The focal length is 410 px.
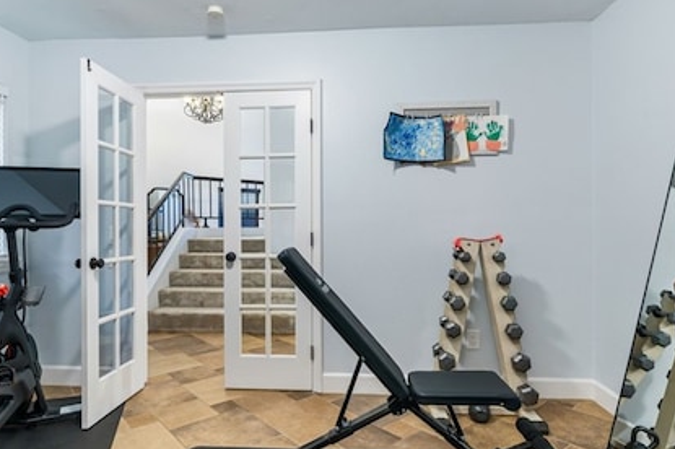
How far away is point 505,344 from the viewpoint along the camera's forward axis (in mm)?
2571

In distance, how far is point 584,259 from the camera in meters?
2.80

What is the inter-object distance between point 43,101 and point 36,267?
1251 millimetres

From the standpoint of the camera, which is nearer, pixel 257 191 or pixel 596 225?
pixel 596 225

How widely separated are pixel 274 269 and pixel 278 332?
1.56 feet

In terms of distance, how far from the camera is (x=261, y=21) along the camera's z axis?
9.22ft

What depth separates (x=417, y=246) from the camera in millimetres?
2876

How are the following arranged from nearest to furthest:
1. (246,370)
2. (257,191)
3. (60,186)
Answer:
(60,186) < (246,370) < (257,191)

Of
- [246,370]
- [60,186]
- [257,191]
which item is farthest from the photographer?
[257,191]

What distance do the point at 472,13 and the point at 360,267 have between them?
1.88m

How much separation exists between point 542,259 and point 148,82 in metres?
3.14

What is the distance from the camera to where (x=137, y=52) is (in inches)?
121

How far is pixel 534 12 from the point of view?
269 cm

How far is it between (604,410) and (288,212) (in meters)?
2.47

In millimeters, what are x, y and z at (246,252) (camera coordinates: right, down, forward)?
(-676, 214, 3016)

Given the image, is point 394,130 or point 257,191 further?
point 257,191

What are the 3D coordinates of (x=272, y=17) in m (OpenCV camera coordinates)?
(-0.44, -1.40, 2.75)

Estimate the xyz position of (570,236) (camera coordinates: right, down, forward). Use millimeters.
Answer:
(1616, 87, 2806)

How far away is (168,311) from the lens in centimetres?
453

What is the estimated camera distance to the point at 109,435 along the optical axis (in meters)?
2.32

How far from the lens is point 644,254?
2.33 meters

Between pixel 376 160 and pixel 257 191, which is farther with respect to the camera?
pixel 257 191

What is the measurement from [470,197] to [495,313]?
0.80 meters
